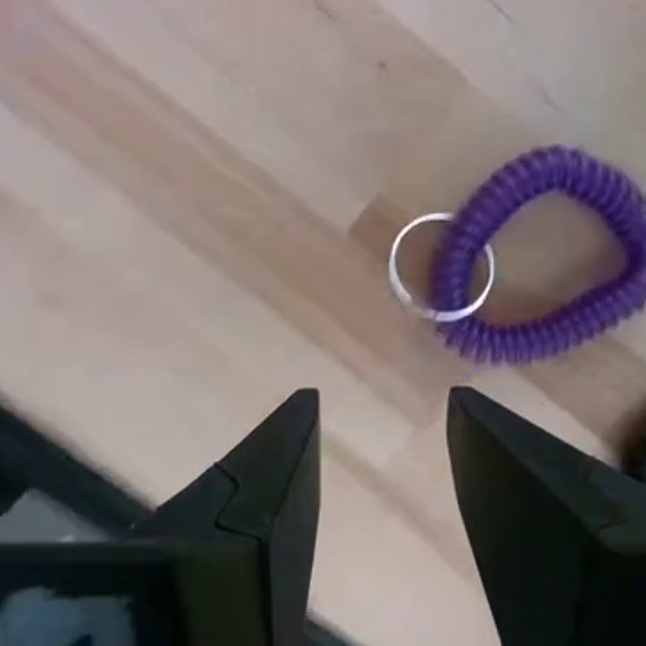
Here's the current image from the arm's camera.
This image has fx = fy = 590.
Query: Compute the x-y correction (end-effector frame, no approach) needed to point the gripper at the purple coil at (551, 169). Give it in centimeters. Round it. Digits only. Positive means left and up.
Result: (-4, +4)
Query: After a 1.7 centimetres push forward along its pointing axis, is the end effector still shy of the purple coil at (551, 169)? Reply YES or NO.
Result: YES
